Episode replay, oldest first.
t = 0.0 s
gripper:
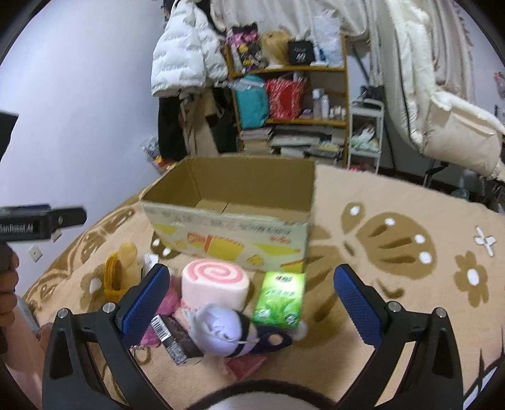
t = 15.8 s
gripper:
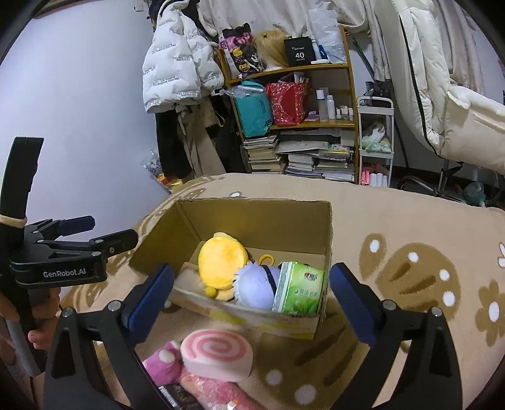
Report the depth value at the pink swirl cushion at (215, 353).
16.2 centimeters
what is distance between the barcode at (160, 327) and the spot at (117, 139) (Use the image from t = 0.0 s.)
127.4 centimeters
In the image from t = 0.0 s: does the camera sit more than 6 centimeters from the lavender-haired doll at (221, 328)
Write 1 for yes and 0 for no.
1
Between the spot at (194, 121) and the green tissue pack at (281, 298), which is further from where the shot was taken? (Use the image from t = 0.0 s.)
the spot at (194, 121)
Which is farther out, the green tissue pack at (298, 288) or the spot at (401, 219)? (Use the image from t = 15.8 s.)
the spot at (401, 219)
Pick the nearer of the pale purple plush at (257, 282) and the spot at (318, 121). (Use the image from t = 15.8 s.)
the pale purple plush at (257, 282)
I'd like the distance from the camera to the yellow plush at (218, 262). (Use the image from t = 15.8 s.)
27.6 centimeters
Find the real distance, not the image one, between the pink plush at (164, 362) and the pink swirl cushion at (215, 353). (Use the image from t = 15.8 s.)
6.3 centimeters
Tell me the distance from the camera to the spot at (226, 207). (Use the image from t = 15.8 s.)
28.7 centimeters
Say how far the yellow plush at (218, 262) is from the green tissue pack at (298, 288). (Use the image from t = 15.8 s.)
12.8 centimeters
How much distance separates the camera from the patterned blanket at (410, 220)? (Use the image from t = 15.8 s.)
29.4 centimeters
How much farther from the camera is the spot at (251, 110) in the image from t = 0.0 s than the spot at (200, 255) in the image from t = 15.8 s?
75.4 centimeters
